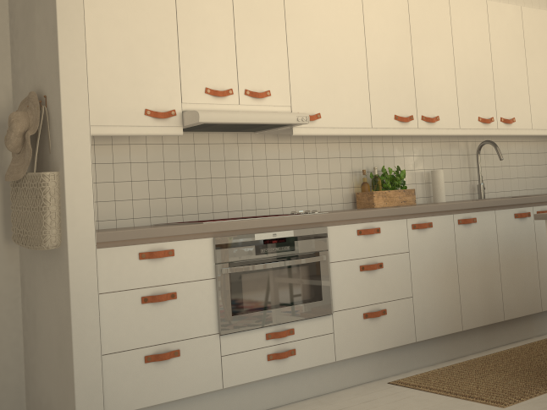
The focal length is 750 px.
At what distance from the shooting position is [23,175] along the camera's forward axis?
10.5 ft

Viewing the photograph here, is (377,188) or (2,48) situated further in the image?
(377,188)

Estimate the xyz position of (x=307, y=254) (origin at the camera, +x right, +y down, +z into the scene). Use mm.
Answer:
(174, 251, 3830)

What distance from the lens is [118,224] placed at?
384 centimetres

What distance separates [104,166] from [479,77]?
2691 mm

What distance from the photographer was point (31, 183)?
10.3 feet

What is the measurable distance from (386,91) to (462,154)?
1179 millimetres

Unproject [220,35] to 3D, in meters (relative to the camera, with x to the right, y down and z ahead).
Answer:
(-0.27, -0.88, 3.85)

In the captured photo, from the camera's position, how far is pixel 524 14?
542 cm

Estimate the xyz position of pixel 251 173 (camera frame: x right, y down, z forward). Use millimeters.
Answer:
(-124, -182, 4338)

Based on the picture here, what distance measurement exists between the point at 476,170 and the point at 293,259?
2330 mm

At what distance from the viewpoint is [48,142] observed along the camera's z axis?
318 cm

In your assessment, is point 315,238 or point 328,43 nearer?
point 315,238

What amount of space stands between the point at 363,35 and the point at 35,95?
2.07 metres

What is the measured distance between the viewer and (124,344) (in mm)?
3239

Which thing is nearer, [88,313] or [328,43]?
[88,313]

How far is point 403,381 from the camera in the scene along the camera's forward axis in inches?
160

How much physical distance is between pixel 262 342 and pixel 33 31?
1783mm

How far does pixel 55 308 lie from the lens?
3191mm

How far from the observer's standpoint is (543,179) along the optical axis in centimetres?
601

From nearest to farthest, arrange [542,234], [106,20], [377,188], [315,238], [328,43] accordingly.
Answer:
[106,20]
[315,238]
[328,43]
[377,188]
[542,234]

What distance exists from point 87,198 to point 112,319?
525 mm

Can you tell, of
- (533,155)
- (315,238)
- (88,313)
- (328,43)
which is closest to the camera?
(88,313)
